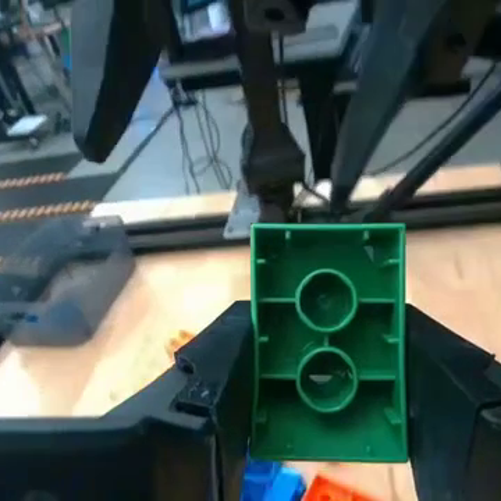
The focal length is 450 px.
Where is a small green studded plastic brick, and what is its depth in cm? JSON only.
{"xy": [326, 266], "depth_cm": 9.7}
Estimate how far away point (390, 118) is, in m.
0.105
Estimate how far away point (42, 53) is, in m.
4.030
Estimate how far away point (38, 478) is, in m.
0.037
